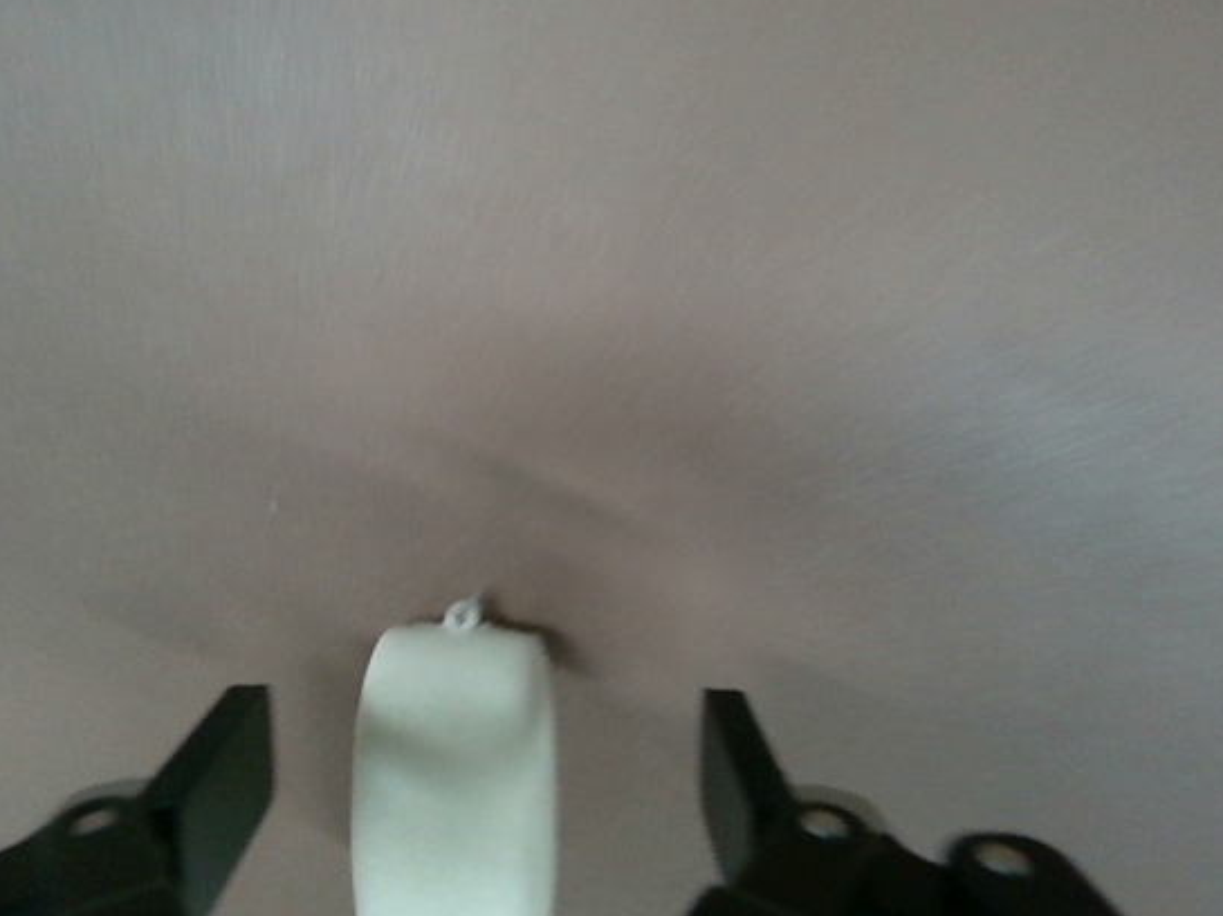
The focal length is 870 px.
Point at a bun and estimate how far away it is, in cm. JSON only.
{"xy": [456, 795], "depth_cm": 15.2}
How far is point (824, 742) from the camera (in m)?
0.180
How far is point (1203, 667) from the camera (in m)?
0.173
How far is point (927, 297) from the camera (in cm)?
16.2
